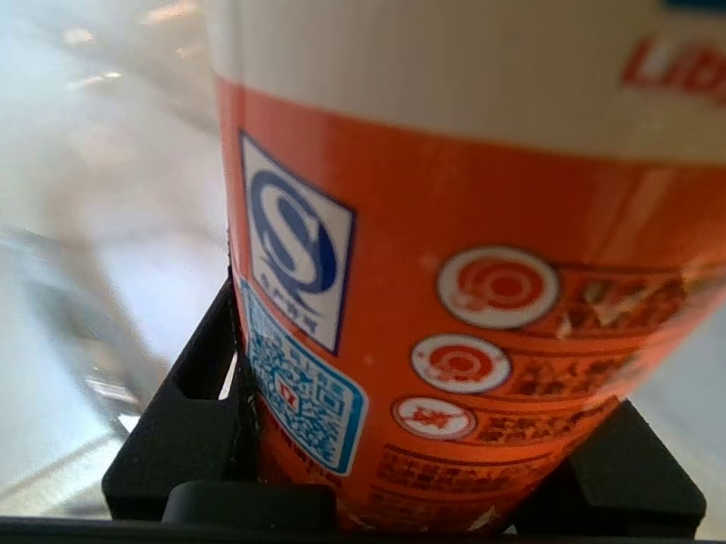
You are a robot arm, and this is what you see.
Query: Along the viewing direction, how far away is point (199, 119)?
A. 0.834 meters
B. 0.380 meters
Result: B. 0.380 meters
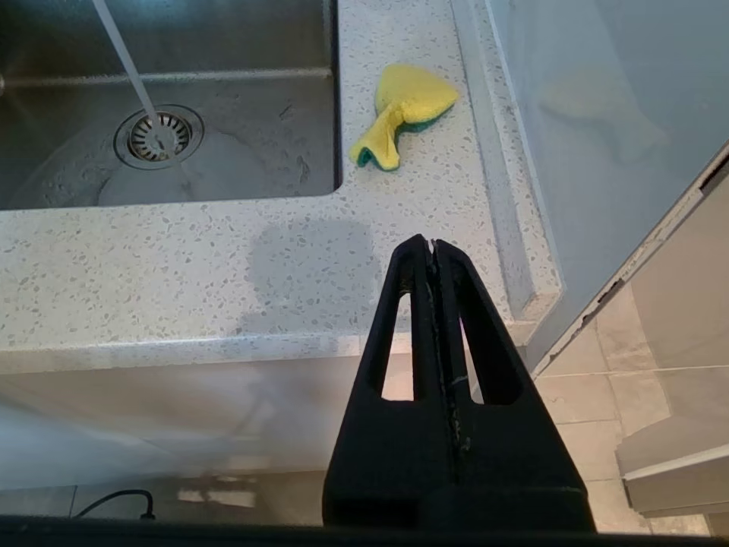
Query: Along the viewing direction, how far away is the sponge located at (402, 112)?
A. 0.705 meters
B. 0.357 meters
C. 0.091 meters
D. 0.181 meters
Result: B. 0.357 meters
